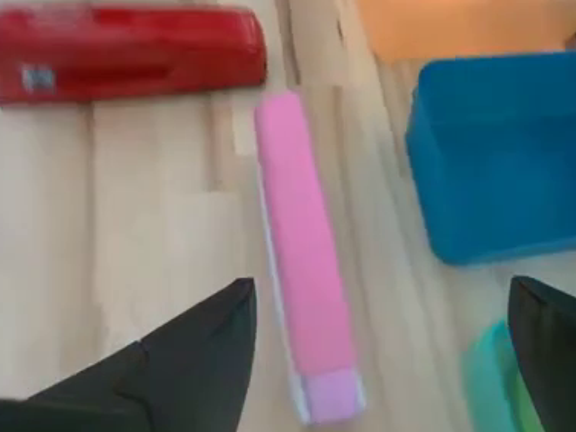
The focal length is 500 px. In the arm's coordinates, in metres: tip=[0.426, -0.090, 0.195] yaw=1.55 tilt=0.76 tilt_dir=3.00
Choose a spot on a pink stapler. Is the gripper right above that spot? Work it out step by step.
Pink stapler: at (304, 295)
Spot straight below the gripper: (326, 366)
Error right in the picture ≈ -0.013 m
Error up in the picture ≈ 0.035 m
Picture right, in the arm's axes = (cos(yaw), sin(yaw)) = (cos(1.55), sin(1.55)) = (0.021, 1.000)
Picture up, in the arm's axes = (-sin(yaw), cos(yaw)) = (-1.000, 0.021)
Move = error right × picture right + error up × picture up = -0.013 × (0.021, 1.000) + 0.035 × (-1.000, 0.021) = (-0.035, -0.012) m
Goal = tip + move = (0.426, -0.090) + (-0.035, -0.012) = (0.391, -0.102) m
Length of the move = √((-0.035)² + (-0.012)²) = 0.037 m
Lined up (within 0.02 m)? 0.037 ≥ 0.02, so no
